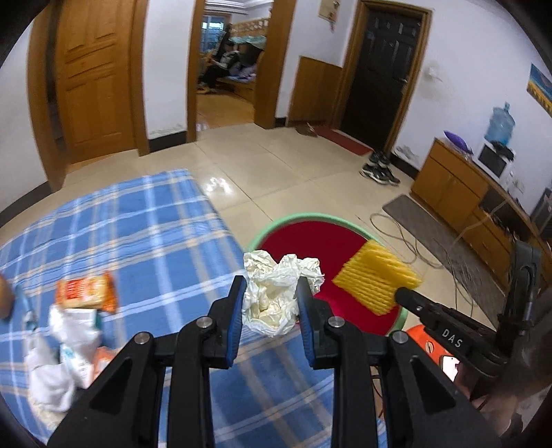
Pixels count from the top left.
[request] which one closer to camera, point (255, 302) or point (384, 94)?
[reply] Point (255, 302)
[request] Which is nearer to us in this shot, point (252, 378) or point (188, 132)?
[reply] Point (252, 378)
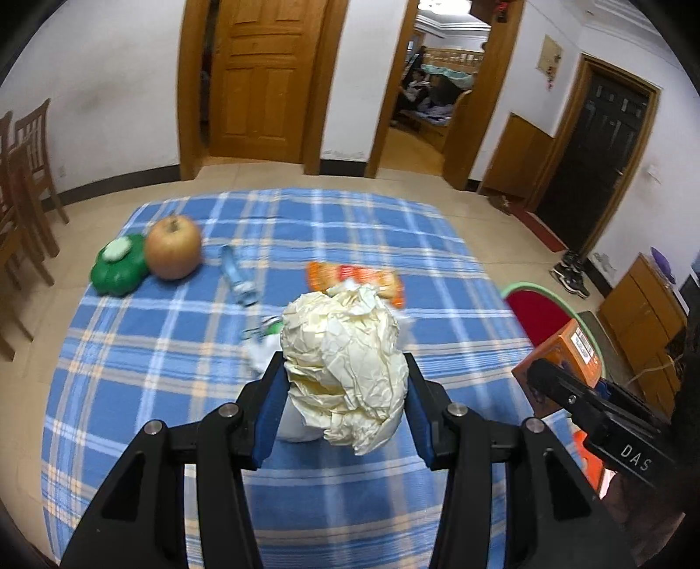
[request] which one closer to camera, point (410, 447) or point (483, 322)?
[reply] Point (410, 447)
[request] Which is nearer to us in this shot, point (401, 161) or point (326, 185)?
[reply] Point (326, 185)
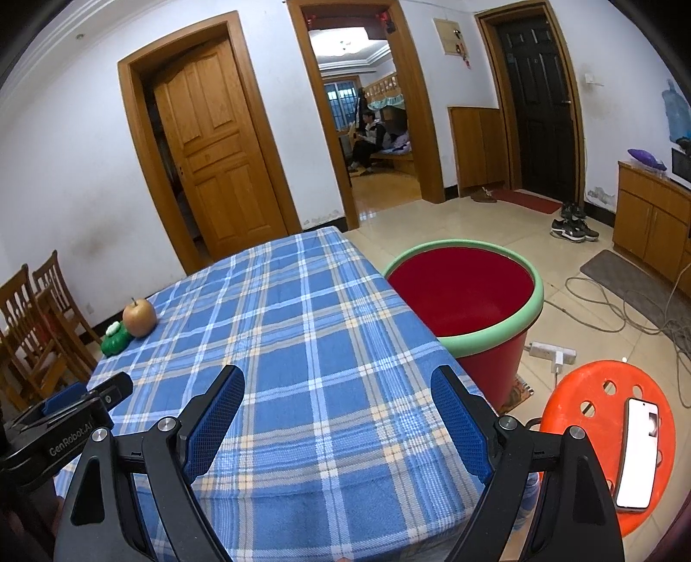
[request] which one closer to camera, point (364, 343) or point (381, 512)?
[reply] Point (381, 512)
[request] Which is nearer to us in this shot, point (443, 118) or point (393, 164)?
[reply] Point (443, 118)
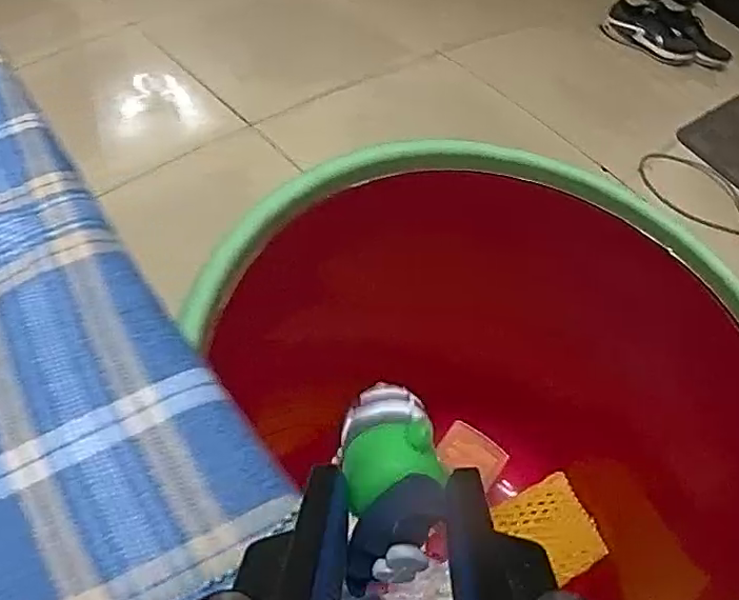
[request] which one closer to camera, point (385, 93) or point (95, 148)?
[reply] Point (95, 148)
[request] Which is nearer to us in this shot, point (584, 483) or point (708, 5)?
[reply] Point (584, 483)
